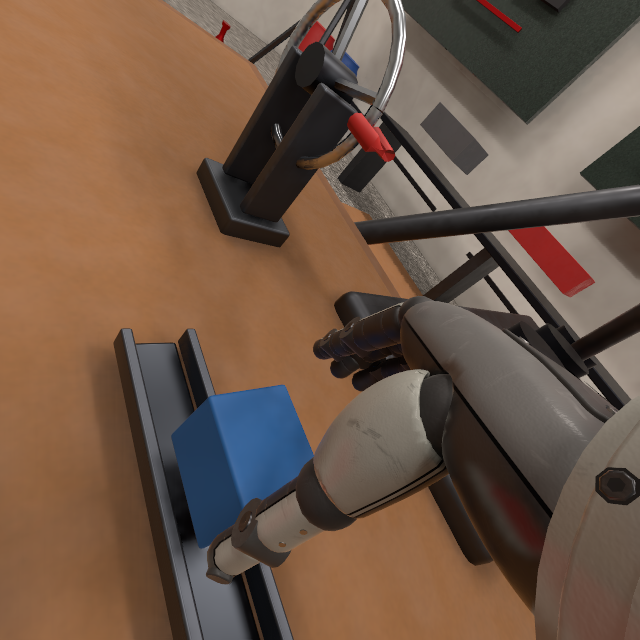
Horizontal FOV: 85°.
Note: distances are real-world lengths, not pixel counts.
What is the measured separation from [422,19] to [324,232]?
4.755m

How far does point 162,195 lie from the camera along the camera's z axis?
0.401 meters

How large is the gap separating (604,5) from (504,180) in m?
1.422

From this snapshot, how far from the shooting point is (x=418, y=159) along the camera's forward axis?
120.97 inches

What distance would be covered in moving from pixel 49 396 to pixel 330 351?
183 millimetres

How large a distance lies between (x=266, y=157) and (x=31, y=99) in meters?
0.252

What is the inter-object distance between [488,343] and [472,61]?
4.610 metres

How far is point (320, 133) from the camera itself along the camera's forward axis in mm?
385

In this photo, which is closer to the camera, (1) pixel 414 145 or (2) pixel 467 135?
(2) pixel 467 135

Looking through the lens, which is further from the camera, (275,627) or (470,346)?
(275,627)

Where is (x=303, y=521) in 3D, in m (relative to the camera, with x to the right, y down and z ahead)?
(-0.004, 0.052, 0.090)

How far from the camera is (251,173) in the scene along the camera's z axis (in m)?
0.482

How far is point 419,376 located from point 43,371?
247 mm

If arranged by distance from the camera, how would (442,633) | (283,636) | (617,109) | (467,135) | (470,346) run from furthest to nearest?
(617,109), (467,135), (442,633), (283,636), (470,346)

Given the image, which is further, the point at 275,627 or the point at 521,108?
the point at 521,108

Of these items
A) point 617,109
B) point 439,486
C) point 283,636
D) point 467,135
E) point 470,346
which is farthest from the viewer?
point 617,109

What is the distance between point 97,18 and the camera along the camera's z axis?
0.558m

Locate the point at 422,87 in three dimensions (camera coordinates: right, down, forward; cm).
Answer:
(126.3, -286.4, 425.1)

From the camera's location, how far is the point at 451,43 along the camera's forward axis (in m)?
3.681

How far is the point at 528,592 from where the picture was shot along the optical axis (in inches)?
1.99

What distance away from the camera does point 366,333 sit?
0.452 ft

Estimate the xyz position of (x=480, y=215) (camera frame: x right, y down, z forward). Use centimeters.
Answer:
(39.6, -25.8, 85.2)

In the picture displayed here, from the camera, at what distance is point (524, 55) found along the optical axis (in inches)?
126.45
